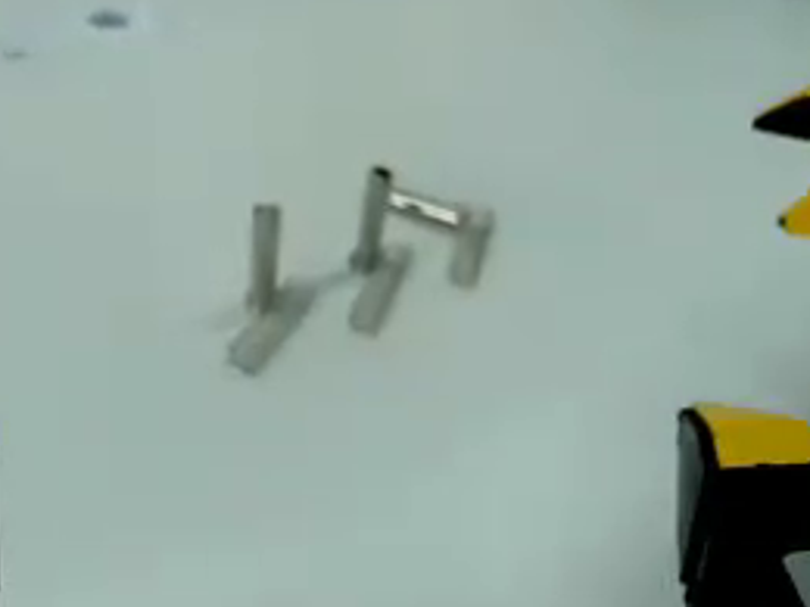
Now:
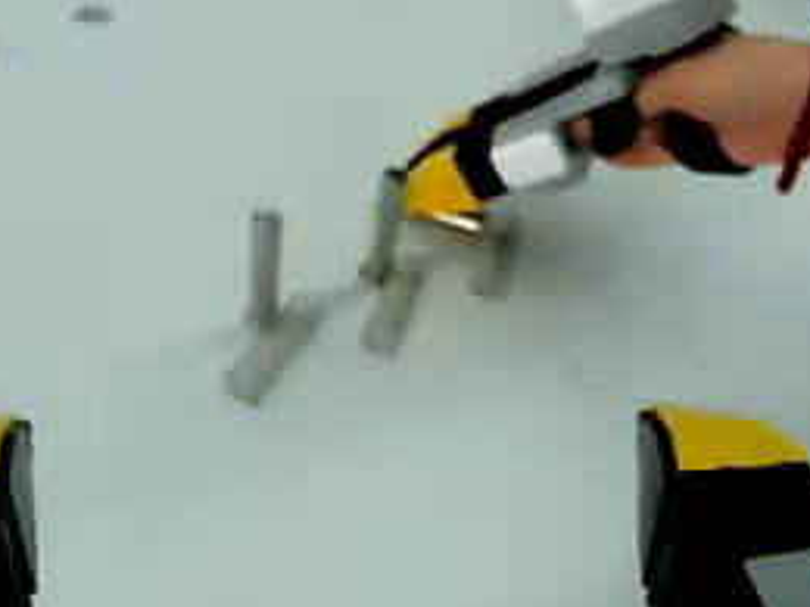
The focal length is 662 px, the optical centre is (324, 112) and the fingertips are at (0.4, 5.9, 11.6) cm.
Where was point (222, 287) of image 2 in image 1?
[224, 272]
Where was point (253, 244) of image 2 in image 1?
[254, 233]
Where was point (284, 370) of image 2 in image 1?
[280, 348]
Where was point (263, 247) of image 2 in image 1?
[262, 236]
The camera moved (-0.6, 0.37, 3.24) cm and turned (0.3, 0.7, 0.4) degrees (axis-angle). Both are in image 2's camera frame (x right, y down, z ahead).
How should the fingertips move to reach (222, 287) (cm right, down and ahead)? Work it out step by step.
Match in image 1: (224, 272)
Lens distortion: small
Corrected for the turn = (224, 272) rotated by (-0.3, -0.7, -0.4) degrees = (217, 277)
Parallax in y = 277 - 287 = -10 px
Pixels from centre = 277 - 112 = 165 px
Depth = (focal length × move down - pixels from centre × move ahead) / parallax = (662 × 0.37 - 165 × 3.24) / (-10) = (244.94 - 534.6) / (-10) = -289.66 / (-10) = 29.0 cm
Right of the camera ≈ -4.6 cm
Down from the camera ≈ 8.0 cm
From the fingertips = (right, down, depth) - fingertips = (-4.6, 8.0, 29.0) - (0.4, 5.9, 11.6) = (-5.0, 2.1, 17.4) cm
Is that point where the fingertips would close? no
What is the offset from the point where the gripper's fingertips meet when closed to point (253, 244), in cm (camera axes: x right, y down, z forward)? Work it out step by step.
Match in image 1: (254, 233)
Lens distortion: small
Corrected for the turn = (254, 233) rotated by (-0.3, -0.7, -0.4) degrees = (247, 237)
Parallax in y = 237 - 244 = -7 px, too small to triangulate
Estimated depth ≈ 24.1 cm
Right of the camera = (x - centre x) × depth / focal length = (253 - 324) × 24.1 / 662 = -2.6 cm
Down from the camera = (y - centre y) × depth / focal length = (244 - 112) × 24.1 / 662 = 4.8 cm
From the fingertips = (right, down, depth) - fingertips = (-2.6, 4.8, 24.1) - (0.4, 5.9, 11.6) = (-3.0, -1.1, 12.5) cm
Is that point where the fingertips would close? no
